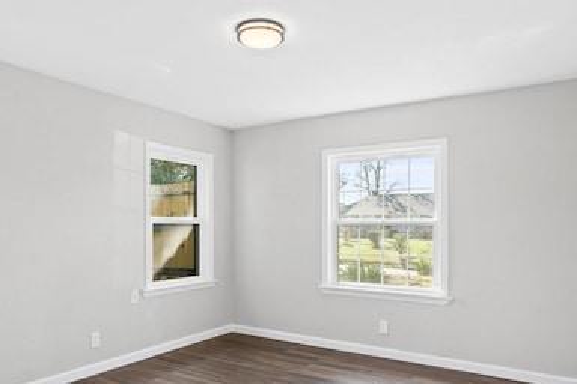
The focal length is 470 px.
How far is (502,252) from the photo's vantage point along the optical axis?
3.98m

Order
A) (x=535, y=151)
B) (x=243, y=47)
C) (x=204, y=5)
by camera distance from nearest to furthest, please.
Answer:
(x=204, y=5) < (x=243, y=47) < (x=535, y=151)

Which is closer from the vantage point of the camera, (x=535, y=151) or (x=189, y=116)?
(x=535, y=151)

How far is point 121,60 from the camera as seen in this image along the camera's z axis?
3449 mm

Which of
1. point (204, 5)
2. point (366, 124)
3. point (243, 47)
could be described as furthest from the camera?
point (366, 124)

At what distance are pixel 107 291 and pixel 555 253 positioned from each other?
3808 mm

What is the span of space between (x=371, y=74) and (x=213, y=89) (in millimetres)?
1357

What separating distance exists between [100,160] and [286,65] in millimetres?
1867

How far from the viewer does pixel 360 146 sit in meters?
4.76

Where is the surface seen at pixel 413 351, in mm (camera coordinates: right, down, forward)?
(1185, 1516, 4323)

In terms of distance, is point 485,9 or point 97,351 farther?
point 97,351

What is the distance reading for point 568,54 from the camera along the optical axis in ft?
10.8

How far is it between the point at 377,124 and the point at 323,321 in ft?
6.96

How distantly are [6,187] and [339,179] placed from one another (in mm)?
3068

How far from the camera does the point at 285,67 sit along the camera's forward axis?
11.7ft

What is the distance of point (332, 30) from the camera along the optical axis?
2933mm

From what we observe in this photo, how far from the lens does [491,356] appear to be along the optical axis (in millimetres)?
3954

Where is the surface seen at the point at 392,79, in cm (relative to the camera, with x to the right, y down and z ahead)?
(83, -90, 381)

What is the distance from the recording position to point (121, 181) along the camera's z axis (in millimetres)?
4312

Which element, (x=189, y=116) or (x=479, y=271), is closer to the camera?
(x=479, y=271)

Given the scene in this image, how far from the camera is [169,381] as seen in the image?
3.78 m

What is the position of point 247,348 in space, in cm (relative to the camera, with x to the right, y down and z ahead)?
(-43, 165, 480)

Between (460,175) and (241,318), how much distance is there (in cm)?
296
